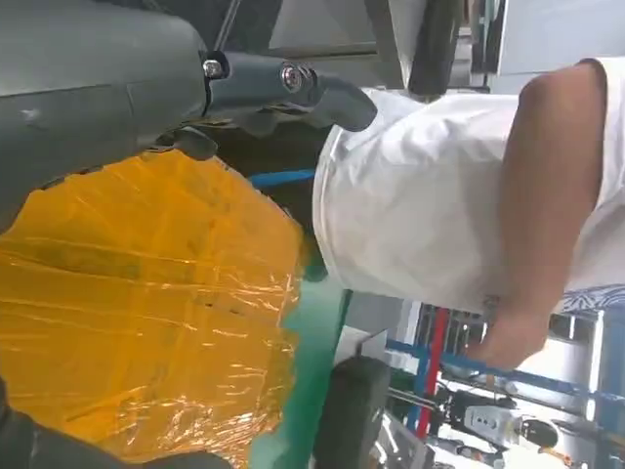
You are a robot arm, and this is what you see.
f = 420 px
I'd like the distance from the camera to pixel (293,364). Tell me briefly.
Answer:
Somewhere near 67.3 centimetres.
I'd like the distance from the camera to pixel (272,211). Tell me briefly.
Answer:
Somewhere near 52.2 centimetres.
I'd like the distance from the camera to pixel (611,172). Tell me briefly.
Answer:
Somewhere near 41.2 centimetres.
I'd like the distance from the camera to pixel (6,349). Tell me briefly.
Answer:
Somewhere near 24.2 centimetres.
I'd like the distance from the camera to pixel (30,211). Tell me briefly.
Answer:
Somewhere near 24.4 centimetres.
I'd like the distance from the camera to pixel (190,443). Tell me briefly.
Answer:
Somewhere near 43.8 centimetres.
What depth does the camera see pixel (292,287) at? Tell me briefly.
Answer:
Maybe 61.3 centimetres.
